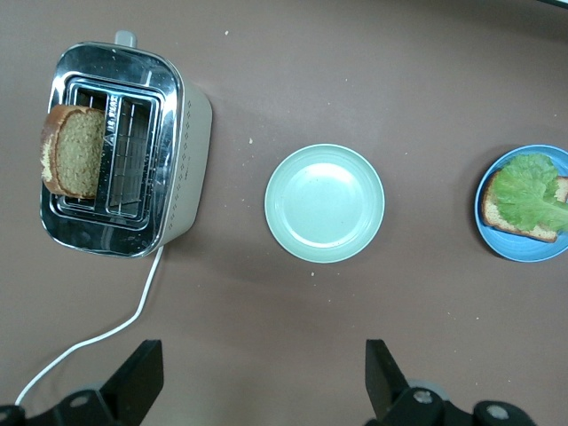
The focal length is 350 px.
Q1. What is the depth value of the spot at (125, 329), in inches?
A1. 24.4

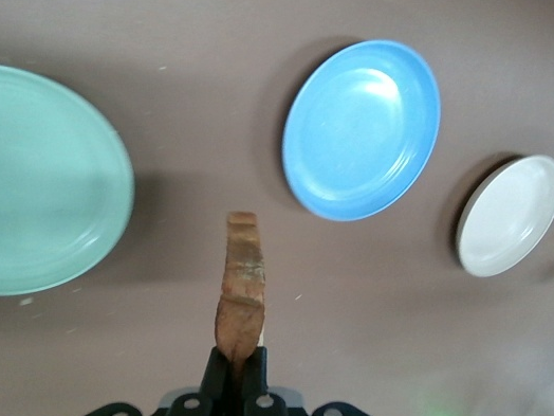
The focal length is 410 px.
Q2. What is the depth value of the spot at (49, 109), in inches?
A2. 12.8

